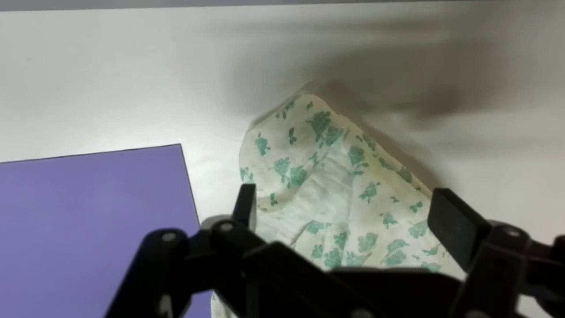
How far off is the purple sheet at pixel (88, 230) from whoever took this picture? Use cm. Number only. 24.3
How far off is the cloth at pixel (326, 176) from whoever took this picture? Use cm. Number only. 21.4
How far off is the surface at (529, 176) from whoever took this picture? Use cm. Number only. 25.1
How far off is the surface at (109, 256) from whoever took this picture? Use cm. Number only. 25.1
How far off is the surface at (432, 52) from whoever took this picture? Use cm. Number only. 21.7
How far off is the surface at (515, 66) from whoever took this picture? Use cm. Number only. 22.3
